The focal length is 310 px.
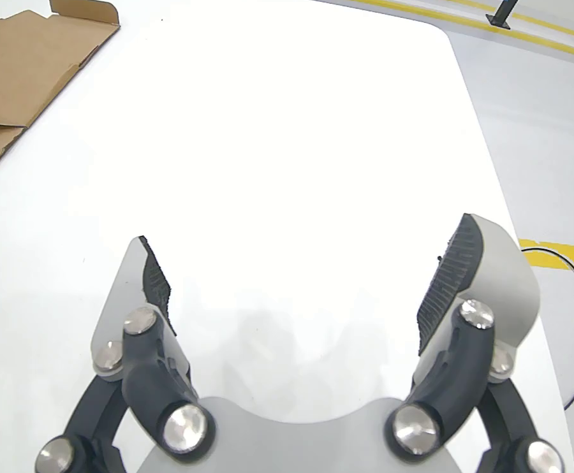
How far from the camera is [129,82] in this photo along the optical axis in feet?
0.94

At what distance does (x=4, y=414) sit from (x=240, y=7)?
42.8cm

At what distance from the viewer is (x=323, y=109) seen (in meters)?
0.28

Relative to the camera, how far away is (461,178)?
249mm

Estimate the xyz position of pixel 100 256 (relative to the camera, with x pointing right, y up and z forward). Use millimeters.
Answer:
(-120, -14, 212)

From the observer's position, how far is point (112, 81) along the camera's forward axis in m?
0.29

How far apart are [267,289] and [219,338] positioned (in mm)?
39

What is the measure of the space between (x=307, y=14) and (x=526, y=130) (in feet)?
4.62

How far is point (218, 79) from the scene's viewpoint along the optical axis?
0.29m

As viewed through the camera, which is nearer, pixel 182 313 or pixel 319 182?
pixel 182 313

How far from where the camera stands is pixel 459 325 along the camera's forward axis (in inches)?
2.85

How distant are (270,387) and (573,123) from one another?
1.92m

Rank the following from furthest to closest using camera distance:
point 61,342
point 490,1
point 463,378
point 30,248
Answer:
point 490,1, point 30,248, point 61,342, point 463,378

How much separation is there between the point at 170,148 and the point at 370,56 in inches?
9.49

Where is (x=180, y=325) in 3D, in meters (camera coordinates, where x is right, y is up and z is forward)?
(-0.062, -0.053, 0.195)

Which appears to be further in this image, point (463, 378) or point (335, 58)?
point (335, 58)

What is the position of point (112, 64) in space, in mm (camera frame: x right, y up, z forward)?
(-172, 166, 299)

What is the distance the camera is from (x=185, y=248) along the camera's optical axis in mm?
216

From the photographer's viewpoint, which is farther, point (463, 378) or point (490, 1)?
point (490, 1)

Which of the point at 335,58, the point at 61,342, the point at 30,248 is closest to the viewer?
the point at 61,342

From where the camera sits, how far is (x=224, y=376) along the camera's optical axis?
0.600 ft

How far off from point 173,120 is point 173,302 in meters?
0.16

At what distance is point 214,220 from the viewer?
226 millimetres
